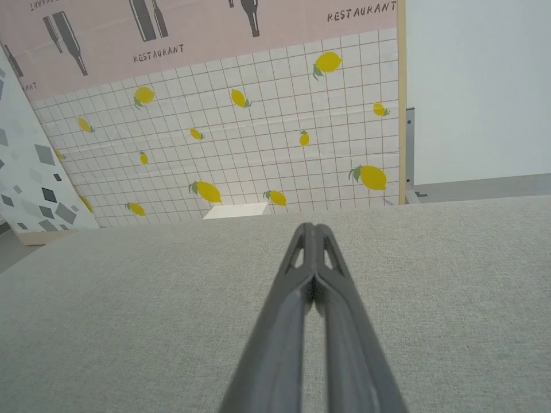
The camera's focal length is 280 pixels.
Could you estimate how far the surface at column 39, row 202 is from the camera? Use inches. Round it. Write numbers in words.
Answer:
Fifty-two inches.
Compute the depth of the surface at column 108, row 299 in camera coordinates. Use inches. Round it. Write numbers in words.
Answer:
Thirteen inches.
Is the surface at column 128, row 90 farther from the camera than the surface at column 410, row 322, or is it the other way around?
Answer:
The surface at column 128, row 90.
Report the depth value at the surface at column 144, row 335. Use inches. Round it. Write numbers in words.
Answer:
Eleven inches.
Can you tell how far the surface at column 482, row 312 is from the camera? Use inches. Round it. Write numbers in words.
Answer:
Eight inches.
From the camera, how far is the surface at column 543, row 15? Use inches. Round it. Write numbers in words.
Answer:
Twenty-seven inches.
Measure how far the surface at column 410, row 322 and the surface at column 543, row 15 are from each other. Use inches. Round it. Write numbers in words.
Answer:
Forty inches.
